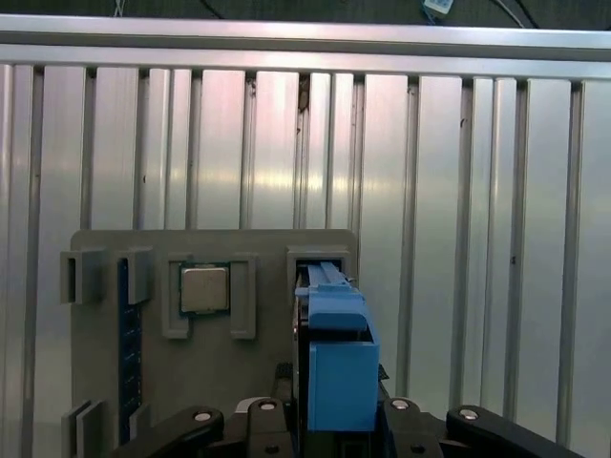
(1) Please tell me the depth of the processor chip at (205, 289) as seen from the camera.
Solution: 0.262 meters.
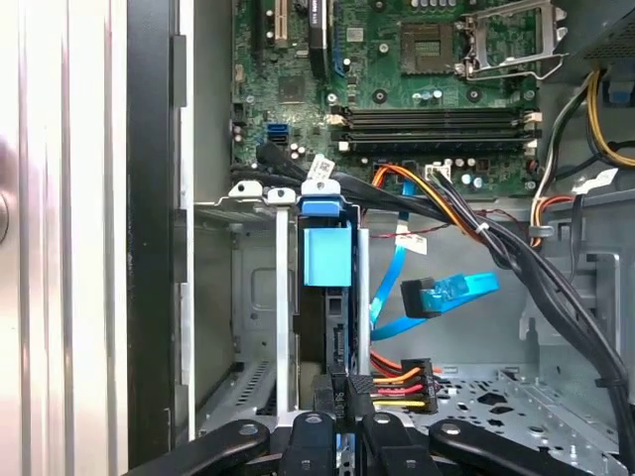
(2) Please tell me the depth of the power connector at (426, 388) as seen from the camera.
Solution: 0.177 meters.
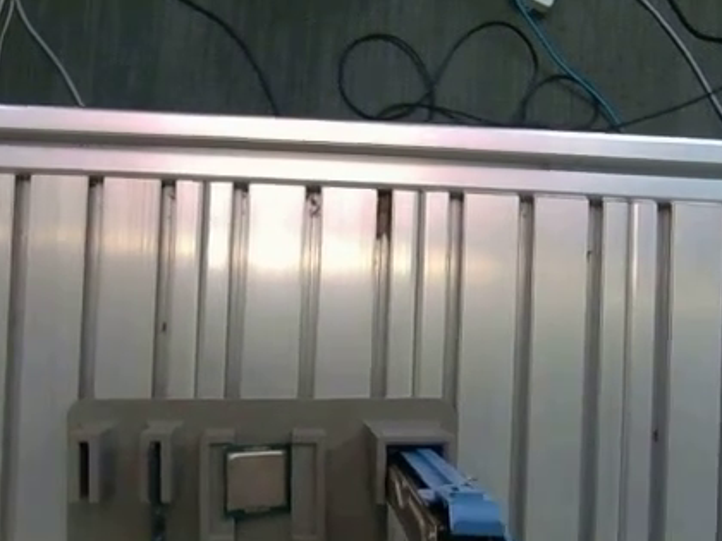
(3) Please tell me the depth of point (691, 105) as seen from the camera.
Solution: 1.323 meters.
